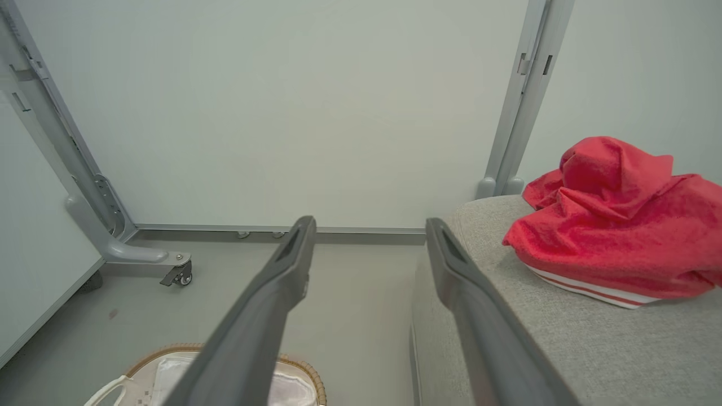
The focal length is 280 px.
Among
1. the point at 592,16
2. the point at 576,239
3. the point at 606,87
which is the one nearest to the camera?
the point at 576,239

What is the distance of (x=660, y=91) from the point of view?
539 mm

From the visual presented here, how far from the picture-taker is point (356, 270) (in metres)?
0.73

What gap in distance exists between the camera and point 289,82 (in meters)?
0.56

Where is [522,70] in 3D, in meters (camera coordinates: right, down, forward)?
(0.322, -0.263, 0.540)

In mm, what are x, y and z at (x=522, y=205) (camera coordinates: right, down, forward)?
(217, 4, 366)

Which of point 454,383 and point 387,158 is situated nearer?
point 454,383

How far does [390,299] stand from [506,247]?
1.320ft

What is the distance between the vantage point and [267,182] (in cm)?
69.0

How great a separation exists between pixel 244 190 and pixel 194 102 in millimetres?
229

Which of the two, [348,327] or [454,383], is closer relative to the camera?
[454,383]

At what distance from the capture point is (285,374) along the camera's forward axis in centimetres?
40.6

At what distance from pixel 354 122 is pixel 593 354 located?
530 mm

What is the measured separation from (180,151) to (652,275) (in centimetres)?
80.9

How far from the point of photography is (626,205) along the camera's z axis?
219 millimetres

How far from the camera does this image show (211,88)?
567mm

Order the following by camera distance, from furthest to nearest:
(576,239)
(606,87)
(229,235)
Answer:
(229,235), (606,87), (576,239)

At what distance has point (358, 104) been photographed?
580 millimetres

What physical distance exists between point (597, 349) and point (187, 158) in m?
0.78

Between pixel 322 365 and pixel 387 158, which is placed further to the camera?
pixel 387 158

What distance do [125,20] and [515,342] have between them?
0.75 m

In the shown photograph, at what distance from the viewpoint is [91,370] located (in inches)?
20.37

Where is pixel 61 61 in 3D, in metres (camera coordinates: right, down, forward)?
(-0.623, -0.293, 0.534)
